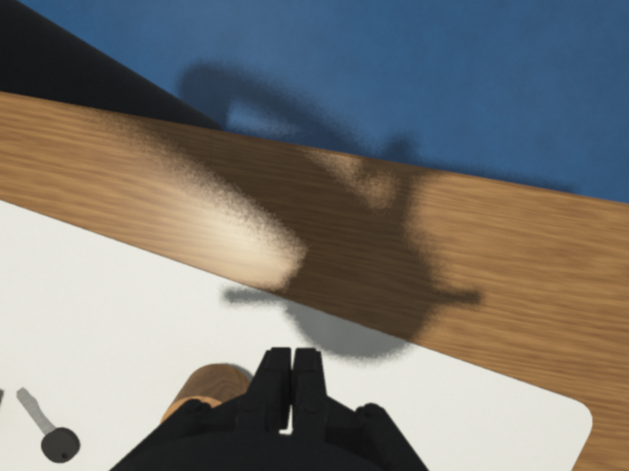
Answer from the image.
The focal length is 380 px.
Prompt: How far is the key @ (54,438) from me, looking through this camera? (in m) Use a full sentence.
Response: Measured from the camera, the key @ (54,438) is 0.232 m away.

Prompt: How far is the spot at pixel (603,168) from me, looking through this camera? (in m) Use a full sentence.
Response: Measured from the camera, the spot at pixel (603,168) is 0.903 m away.

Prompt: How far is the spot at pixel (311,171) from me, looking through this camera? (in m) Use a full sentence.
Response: Measured from the camera, the spot at pixel (311,171) is 0.214 m away.

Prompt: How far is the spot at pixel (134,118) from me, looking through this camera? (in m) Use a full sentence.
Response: Measured from the camera, the spot at pixel (134,118) is 0.212 m away.

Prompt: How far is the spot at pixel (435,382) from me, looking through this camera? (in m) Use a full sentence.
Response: Measured from the camera, the spot at pixel (435,382) is 0.228 m away.

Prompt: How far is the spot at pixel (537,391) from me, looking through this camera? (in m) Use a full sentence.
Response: Measured from the camera, the spot at pixel (537,391) is 0.228 m away.

